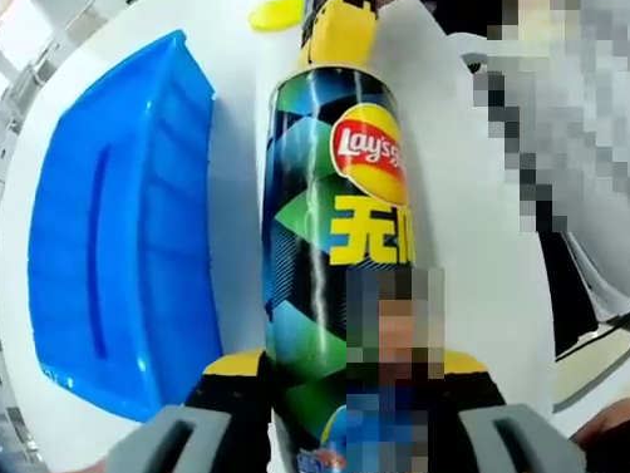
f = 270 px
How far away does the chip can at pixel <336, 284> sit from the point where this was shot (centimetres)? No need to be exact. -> 8 cm
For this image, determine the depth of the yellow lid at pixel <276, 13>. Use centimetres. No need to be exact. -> 21 cm
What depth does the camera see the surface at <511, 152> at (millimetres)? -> 143 mm
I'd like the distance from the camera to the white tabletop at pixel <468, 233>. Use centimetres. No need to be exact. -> 14 cm
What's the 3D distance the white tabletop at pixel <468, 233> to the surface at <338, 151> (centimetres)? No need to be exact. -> 10 cm
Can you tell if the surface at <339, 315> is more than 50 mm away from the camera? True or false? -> True
